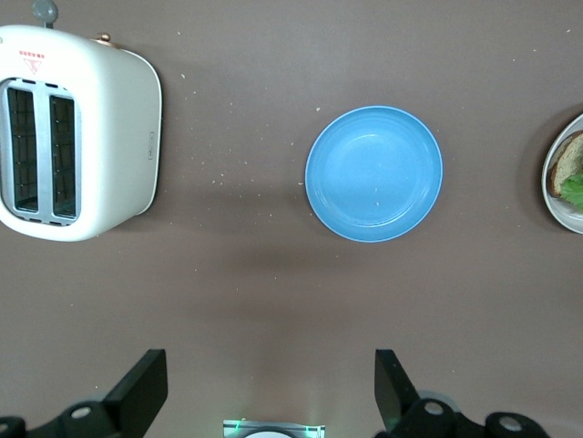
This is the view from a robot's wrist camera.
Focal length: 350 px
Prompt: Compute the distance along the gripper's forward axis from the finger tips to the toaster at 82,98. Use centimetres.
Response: 20.3

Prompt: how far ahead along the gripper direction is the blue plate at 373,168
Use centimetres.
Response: 37.1

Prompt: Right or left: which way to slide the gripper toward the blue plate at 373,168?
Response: right

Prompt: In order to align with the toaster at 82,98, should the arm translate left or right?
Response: left

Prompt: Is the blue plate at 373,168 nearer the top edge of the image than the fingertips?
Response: yes

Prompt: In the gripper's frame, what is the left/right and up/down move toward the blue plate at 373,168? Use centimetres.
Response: 12.7 right, 11.1 up

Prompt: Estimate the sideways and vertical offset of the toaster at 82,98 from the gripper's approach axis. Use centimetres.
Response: 20.3 left, 17.0 up

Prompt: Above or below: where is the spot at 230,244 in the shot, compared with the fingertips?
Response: above

